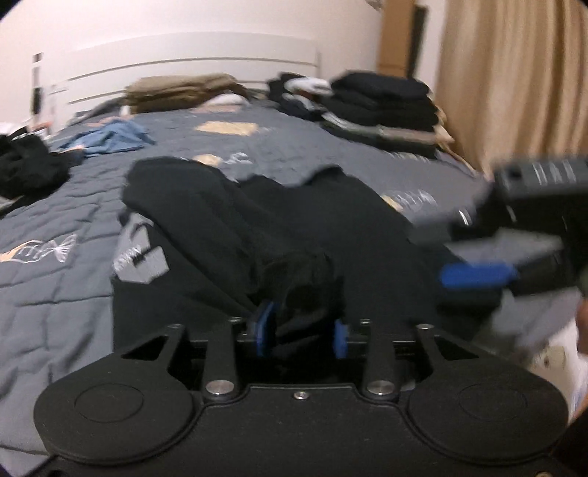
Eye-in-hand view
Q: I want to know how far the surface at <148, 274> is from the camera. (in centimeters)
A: 16.2
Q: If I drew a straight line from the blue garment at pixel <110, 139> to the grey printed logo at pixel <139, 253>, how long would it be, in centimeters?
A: 64.3
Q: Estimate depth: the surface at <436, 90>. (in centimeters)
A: 147.3
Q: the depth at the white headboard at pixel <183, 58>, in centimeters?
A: 131.6
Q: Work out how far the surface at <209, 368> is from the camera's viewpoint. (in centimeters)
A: 6.8
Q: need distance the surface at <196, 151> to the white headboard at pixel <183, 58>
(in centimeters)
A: 130.4
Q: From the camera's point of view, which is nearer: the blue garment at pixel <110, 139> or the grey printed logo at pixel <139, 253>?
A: grey printed logo
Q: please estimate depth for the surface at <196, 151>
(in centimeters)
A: 56.5
